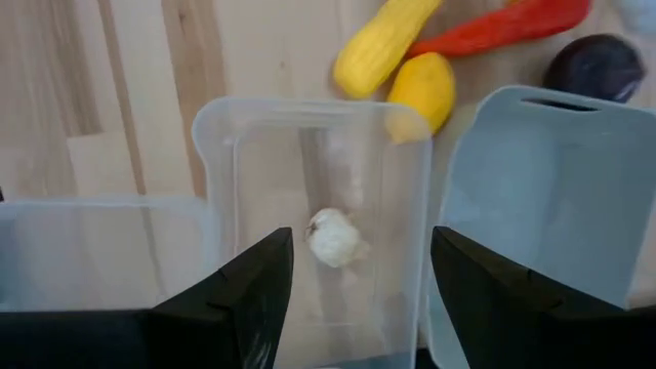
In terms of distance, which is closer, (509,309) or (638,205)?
(509,309)

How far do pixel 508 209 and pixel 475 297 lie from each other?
251 millimetres

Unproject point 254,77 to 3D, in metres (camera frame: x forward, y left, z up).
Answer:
(0.260, 0.060, 0.086)

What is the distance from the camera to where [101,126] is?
253 millimetres

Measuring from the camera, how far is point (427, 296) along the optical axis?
295 millimetres

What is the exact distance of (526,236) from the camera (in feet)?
0.99

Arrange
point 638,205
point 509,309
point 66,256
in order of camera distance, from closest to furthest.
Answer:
1. point 509,309
2. point 638,205
3. point 66,256

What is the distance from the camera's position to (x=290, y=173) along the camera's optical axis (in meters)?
0.27

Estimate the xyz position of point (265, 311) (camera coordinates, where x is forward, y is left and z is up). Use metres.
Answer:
(0.076, 0.015, -0.029)

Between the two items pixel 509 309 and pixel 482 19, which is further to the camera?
pixel 482 19

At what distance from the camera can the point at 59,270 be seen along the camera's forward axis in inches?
10.43

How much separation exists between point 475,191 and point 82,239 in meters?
0.33

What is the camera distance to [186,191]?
266 mm

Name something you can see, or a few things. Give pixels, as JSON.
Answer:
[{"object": "clear bin", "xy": [306, 236]}]

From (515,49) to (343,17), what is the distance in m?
0.15

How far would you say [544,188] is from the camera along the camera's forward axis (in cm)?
29.7

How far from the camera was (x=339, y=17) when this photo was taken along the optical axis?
0.26 metres

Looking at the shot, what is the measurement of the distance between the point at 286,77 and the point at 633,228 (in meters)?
0.27
